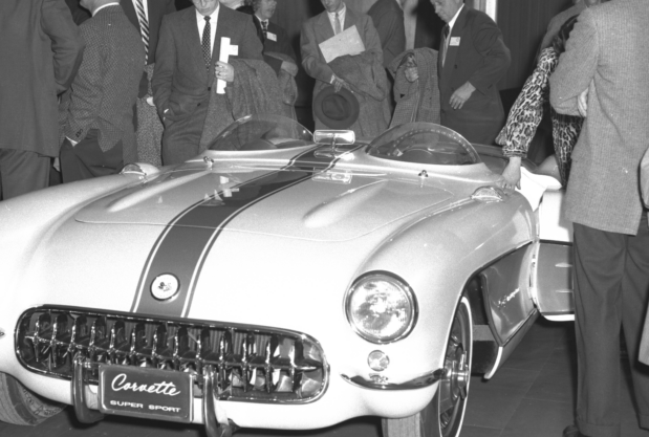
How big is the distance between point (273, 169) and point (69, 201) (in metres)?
0.90

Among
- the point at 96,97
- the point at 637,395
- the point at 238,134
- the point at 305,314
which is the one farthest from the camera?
the point at 96,97

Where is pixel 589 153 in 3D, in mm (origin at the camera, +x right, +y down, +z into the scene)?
(895, -219, 3525)

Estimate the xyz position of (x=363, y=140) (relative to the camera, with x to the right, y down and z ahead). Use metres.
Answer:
(0.18, -0.36, 4.84)

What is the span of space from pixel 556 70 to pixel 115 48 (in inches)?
109

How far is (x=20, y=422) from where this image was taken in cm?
389

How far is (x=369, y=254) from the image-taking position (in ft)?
10.5

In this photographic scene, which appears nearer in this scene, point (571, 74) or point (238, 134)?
point (571, 74)

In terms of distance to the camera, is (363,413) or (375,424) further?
(375,424)

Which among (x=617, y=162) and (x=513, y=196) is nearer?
(x=617, y=162)

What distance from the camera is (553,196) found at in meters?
4.38

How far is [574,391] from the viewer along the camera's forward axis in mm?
4412

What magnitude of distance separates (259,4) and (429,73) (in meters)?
1.47

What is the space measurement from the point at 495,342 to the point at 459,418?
1.09ft

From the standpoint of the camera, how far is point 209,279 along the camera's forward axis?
10.4 feet

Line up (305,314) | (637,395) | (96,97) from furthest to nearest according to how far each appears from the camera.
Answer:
(96,97), (637,395), (305,314)

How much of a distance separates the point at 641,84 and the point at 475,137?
10.1 ft

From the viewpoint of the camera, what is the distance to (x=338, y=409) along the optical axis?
3090 millimetres

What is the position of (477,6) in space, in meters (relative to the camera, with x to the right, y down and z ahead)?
(1.65, -2.29, 11.28)

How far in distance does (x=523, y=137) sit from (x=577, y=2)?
8.73ft

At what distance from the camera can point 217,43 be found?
568cm

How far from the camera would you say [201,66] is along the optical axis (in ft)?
18.7

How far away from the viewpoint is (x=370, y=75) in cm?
679
